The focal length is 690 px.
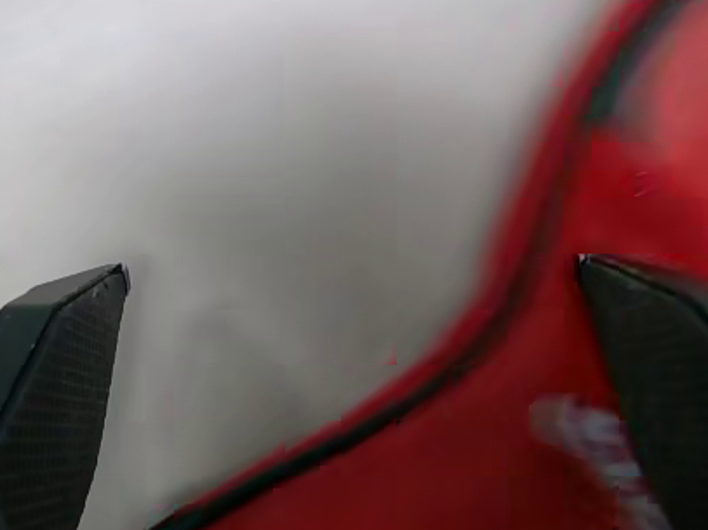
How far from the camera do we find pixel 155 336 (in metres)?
0.111

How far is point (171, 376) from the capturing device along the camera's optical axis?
0.109 metres

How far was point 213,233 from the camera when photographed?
0.117 m

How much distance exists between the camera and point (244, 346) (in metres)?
0.114

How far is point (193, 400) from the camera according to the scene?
109 mm

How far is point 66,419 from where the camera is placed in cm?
7.3

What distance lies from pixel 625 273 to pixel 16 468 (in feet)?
0.247

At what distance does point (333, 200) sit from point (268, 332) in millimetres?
26

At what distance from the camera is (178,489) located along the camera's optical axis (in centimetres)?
10.1

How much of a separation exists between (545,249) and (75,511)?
0.072 meters

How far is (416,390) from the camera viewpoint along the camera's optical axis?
9.6 cm

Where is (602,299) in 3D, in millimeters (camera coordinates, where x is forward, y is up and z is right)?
(95, -4, 33)

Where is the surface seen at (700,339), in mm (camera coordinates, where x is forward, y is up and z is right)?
(76, -8, 36)

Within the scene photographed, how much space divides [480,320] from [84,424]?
2.15 inches

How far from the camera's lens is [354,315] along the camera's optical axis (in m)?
0.119

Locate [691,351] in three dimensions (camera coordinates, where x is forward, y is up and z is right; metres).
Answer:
(0.078, -0.009, 0.036)
